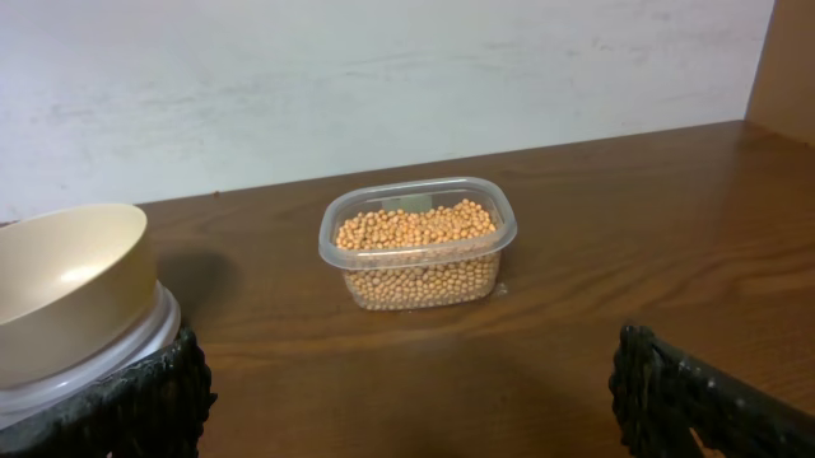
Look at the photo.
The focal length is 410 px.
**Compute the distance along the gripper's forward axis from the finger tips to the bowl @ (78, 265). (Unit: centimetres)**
25.1

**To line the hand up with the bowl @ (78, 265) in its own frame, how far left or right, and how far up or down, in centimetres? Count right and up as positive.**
(-29.9, -11.6)

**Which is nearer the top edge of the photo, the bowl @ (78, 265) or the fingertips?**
the bowl @ (78, 265)

